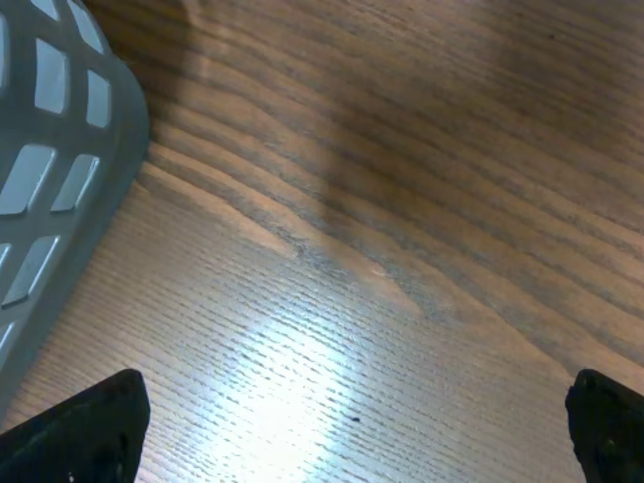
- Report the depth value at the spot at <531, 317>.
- ~18.1 cm
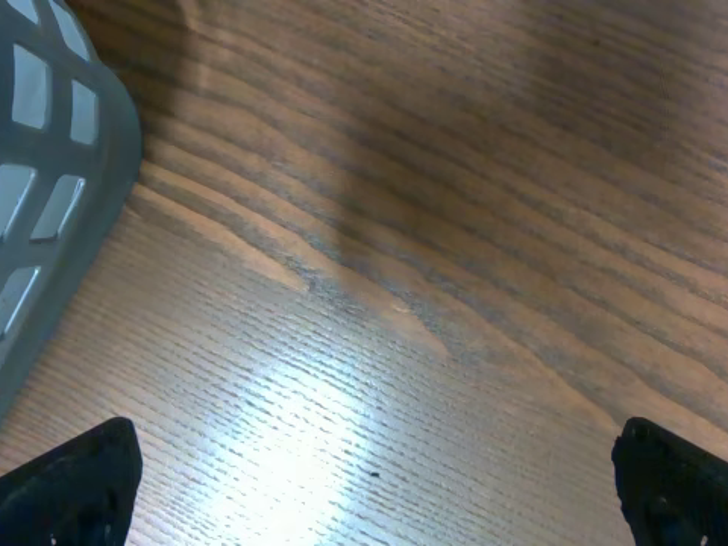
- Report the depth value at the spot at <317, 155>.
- ~19.3 cm
